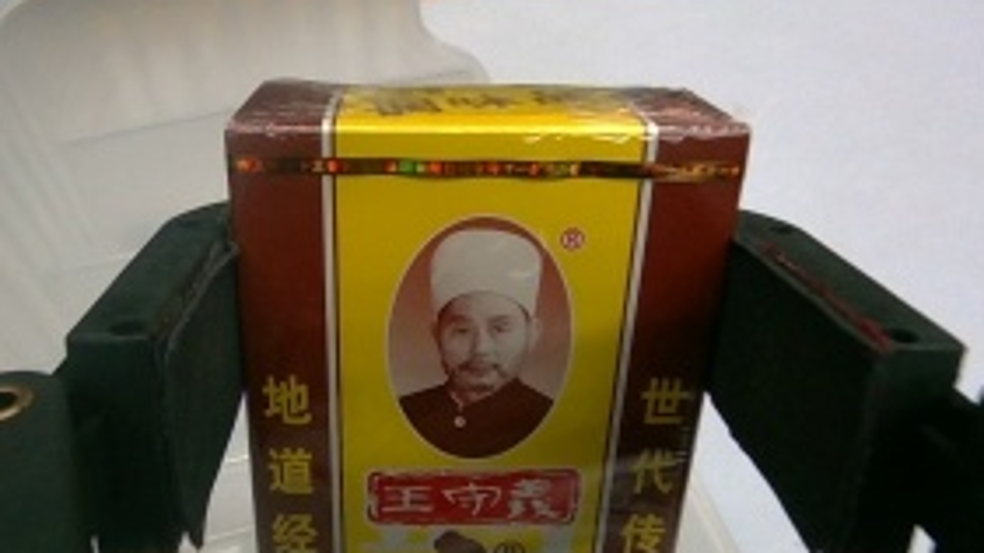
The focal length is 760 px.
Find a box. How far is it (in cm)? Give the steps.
Location: (484, 225)
Endpoints: (245, 354), (704, 363)
Size in pixels = sqrt((704 - 245)^2 + (363 - 354)^2) = 459 px
Physical size: about 5.4 cm
Depth = focal length * physical size / size in pixels = 760 * 5.4 / 459 = 8.9 cm
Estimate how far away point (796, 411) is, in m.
0.076
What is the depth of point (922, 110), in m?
0.308
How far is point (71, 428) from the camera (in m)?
0.063
